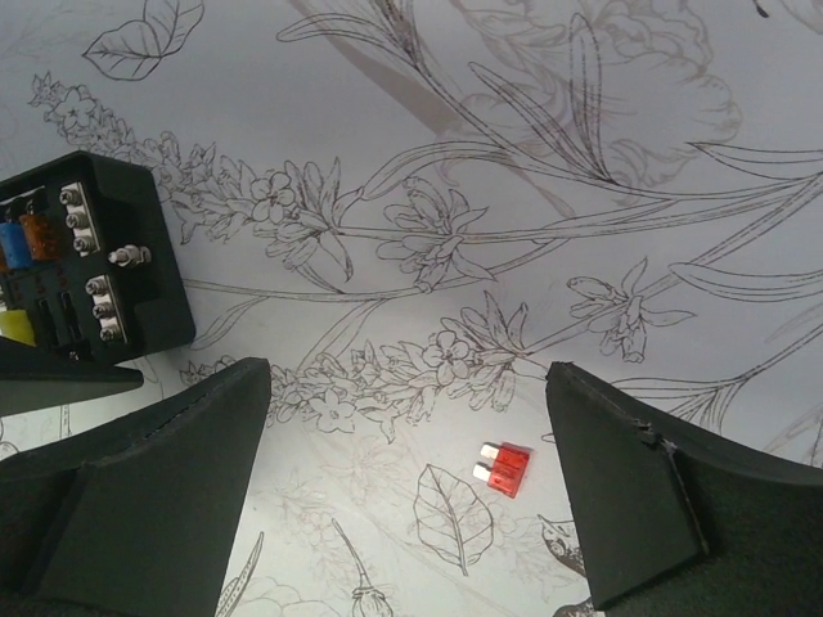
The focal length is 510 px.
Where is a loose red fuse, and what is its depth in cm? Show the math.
Location: (504, 468)
Opposite edges: (493, 489), (509, 444)
Size in pixels = sqrt((509 - 493)**2 + (489 - 444)**2) = 48 px
Real size ~ 2.0 cm
Distance = focal length * real size / size in pixels = 510 * 2.0 / 48 = 21.2 cm
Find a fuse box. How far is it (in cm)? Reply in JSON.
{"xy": [84, 257], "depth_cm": 21.0}
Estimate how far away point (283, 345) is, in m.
0.223
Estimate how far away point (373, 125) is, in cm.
20.5
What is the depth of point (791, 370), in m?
0.181
